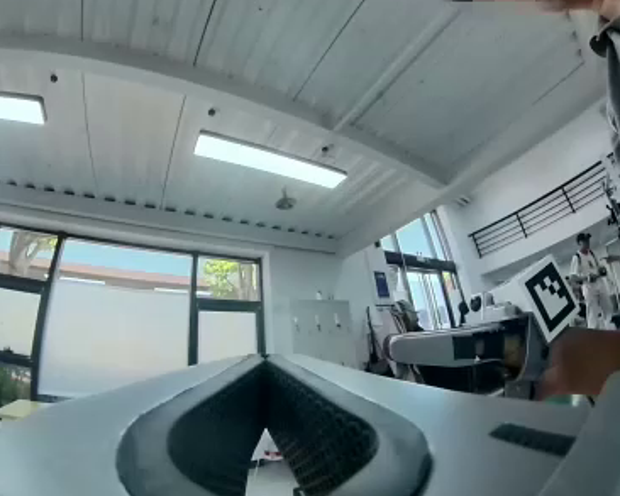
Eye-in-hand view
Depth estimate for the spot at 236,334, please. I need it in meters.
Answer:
Somewhere near 3.09 meters.
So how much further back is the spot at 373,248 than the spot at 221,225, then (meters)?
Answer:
Approximately 1.72 meters.
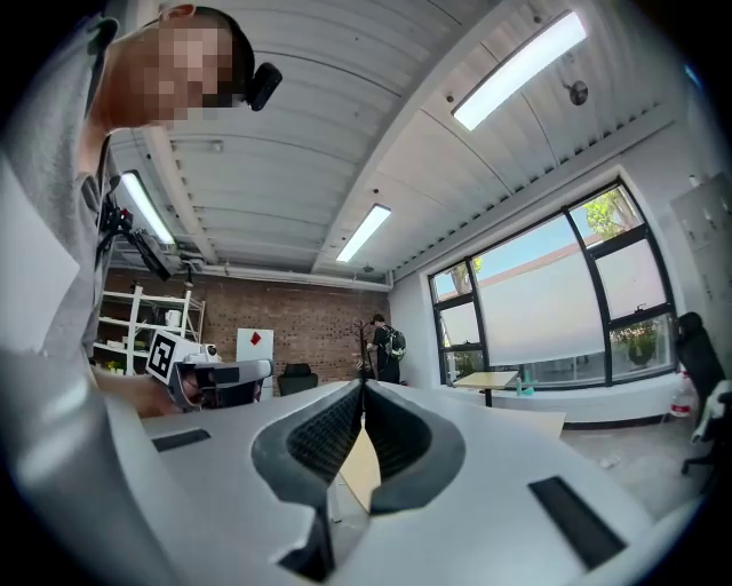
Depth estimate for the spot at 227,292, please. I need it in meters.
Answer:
Somewhere near 2.66 meters.
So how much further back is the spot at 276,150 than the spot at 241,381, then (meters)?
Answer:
Approximately 0.99 meters.
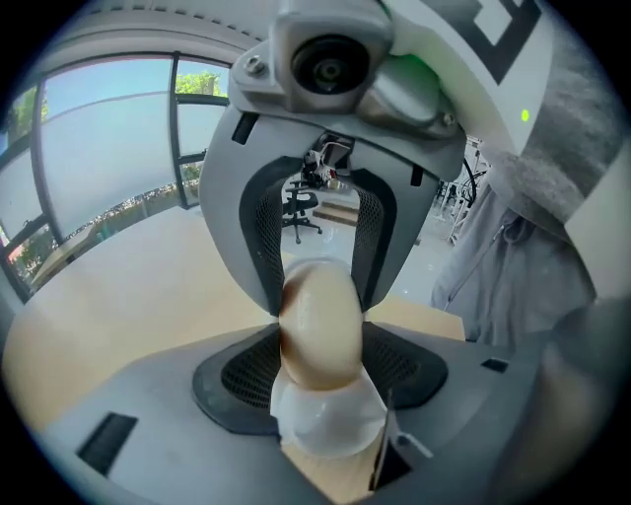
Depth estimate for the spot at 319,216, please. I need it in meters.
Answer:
Somewhere near 2.62 meters.
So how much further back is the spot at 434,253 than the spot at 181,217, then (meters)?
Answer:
Approximately 1.78 meters.
